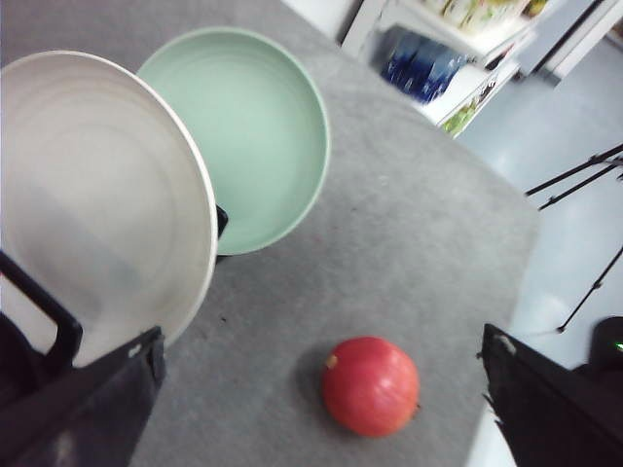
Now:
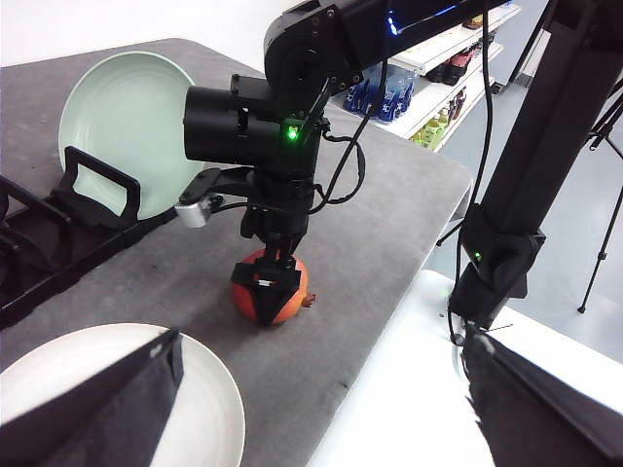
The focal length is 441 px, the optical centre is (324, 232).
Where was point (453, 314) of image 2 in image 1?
hidden
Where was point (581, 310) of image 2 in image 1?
[561, 329]
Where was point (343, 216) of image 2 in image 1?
[422, 261]
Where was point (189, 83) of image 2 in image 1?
[310, 94]
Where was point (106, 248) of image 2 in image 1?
hidden
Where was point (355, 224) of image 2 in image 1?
[437, 275]
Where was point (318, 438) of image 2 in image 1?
out of view
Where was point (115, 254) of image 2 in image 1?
hidden
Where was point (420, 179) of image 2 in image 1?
[496, 217]
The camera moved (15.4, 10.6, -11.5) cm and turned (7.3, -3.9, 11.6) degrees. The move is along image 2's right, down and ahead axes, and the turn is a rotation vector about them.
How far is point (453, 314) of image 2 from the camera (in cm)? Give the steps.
Match in image 1: hidden, so can't triangulate
Depth by eye ≈ 57.1 cm
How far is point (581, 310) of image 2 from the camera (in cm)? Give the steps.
Match in image 1: (561, 329)
Lens distortion: small
Corrected for the turn = (561, 329) rotated by (-7.3, 3.9, -11.6) degrees = (631, 338)
Disparity in x = 631 - 581 = 50 px
Pixels from centre = 631 - 324 = 307 px
Depth = (focal length × move right - pixels from centre × move ahead) / disparity = (441 × 15.4 - 307 × (-11.5)) / 50 = (6791.4 - (-3530.5)) / 50 = 10321.9 / 50 = 206.4 cm
